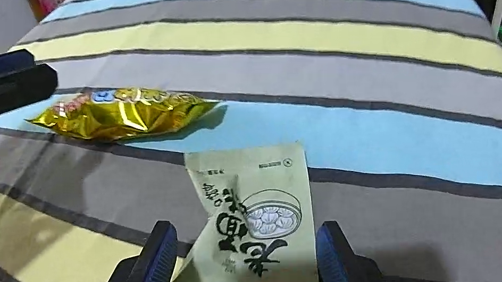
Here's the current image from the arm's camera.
> If someone blew on the yellow snack wrapper from the side facing away from the middle of the photo, which way would it drift in the image, right or left?
Right
> Trimming one side off the image so that the yellow snack wrapper is cut out, which side goes, the left or right?
Left
> Scanning upward from the bottom edge of the image, which of the yellow snack wrapper or the green snack packet at (250, 257) do you hit first?
The green snack packet
